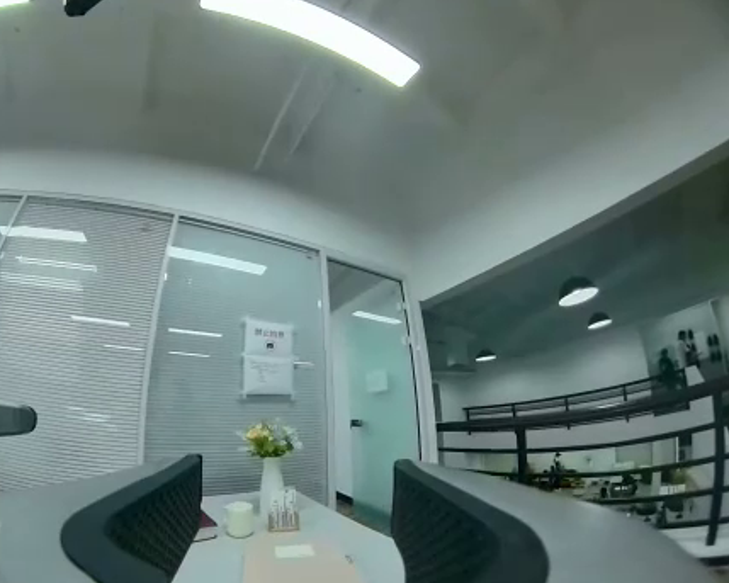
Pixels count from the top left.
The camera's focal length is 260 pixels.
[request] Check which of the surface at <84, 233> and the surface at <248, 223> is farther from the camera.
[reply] the surface at <248, 223>
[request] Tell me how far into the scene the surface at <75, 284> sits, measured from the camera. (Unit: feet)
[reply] 2.7 feet
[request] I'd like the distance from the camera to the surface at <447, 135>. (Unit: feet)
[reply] 7.4 feet
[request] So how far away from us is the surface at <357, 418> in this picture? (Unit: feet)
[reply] 7.9 feet
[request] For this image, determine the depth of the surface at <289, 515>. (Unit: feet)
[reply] 2.0 feet
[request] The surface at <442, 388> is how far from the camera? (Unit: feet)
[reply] 16.5 feet
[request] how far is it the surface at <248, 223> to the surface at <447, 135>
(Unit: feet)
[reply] 6.3 feet
